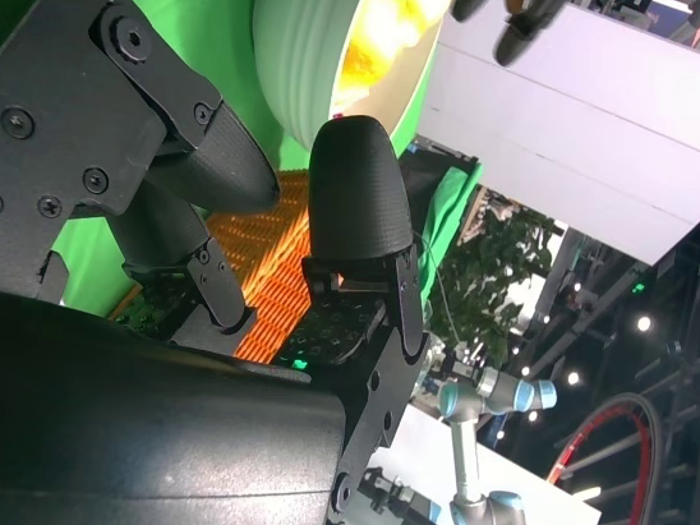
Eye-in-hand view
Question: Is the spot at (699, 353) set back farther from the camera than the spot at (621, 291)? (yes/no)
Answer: No

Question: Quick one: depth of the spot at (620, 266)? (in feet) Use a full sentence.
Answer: The z-distance from the camera to the spot at (620, 266) is 16.8 feet.

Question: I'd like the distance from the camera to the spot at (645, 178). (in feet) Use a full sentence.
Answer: The distance between the lens and the spot at (645, 178) is 7.3 feet.

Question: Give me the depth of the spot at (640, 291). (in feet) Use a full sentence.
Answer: The range from the camera to the spot at (640, 291) is 16.6 feet.

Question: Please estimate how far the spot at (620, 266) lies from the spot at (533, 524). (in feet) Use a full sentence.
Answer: The segment joining the spot at (620, 266) and the spot at (533, 524) has a length of 13.5 feet.

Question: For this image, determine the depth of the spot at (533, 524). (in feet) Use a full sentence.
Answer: The range from the camera to the spot at (533, 524) is 5.6 feet.

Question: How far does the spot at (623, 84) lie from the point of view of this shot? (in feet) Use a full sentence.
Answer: By my estimate, the spot at (623, 84) is 6.7 feet from the camera.

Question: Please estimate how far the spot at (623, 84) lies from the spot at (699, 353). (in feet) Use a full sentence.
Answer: The distance separating the spot at (623, 84) and the spot at (699, 353) is roughly 10.3 feet.

